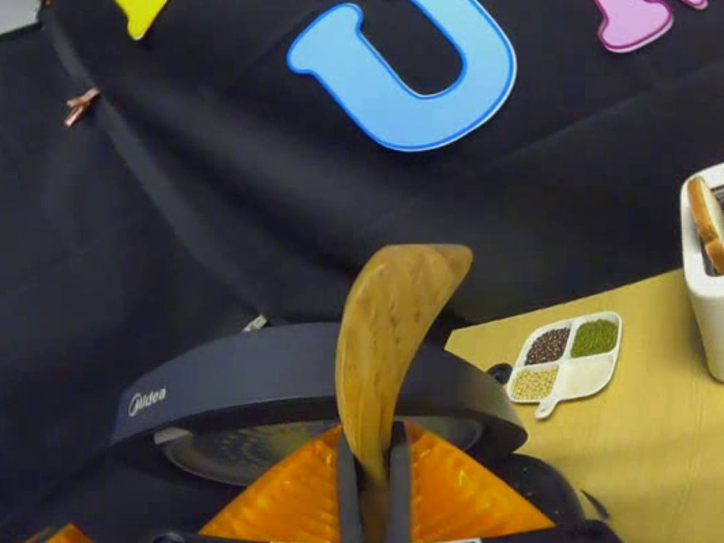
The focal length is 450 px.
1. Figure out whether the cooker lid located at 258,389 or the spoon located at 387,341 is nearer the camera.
That would be the spoon.
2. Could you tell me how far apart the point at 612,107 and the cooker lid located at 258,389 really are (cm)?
I get 60.2cm.
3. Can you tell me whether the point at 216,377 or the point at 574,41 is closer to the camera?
The point at 216,377 is in front.
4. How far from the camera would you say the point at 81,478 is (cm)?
About 78.2cm.
